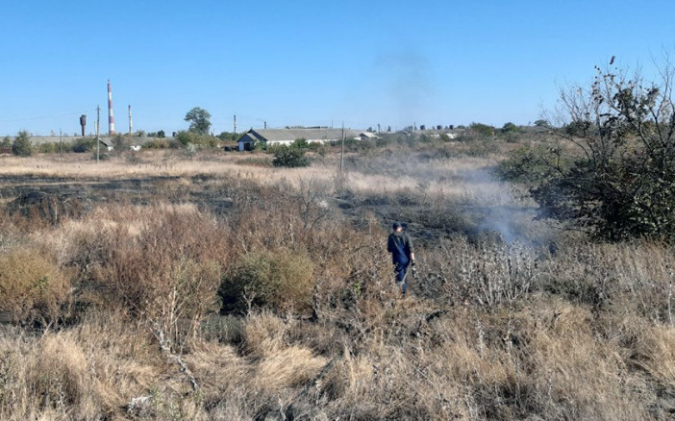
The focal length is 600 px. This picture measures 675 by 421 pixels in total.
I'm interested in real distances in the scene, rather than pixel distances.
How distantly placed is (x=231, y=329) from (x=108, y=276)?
3.04m

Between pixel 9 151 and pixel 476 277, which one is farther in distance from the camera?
pixel 9 151

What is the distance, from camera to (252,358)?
5738 mm

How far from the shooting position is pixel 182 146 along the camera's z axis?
67.6 meters

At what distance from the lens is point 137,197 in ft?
71.6

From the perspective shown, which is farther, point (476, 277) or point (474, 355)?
point (476, 277)

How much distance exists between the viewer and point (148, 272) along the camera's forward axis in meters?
7.43

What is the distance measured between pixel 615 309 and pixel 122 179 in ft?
97.3

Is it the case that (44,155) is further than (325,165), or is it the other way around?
(44,155)

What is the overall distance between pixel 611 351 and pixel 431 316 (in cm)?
189

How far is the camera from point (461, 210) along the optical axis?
64.4 ft

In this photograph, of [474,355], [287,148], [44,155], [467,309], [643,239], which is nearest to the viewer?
[474,355]

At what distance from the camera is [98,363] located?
5.07 metres

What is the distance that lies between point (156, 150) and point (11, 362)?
199 ft

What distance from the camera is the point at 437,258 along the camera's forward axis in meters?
9.71

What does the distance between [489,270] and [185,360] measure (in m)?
3.45

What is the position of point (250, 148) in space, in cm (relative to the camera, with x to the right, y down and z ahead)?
(-968, -690, 6646)

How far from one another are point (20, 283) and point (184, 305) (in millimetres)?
2479

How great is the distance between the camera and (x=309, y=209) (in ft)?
46.5

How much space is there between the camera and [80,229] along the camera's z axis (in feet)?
39.3

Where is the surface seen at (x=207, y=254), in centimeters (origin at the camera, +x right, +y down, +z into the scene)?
(-207, 69, 949)

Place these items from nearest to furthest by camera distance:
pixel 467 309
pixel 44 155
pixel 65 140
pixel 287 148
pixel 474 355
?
pixel 474 355, pixel 467 309, pixel 287 148, pixel 44 155, pixel 65 140

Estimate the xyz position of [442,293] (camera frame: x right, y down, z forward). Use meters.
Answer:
(1.28, 1.01, 7.25)
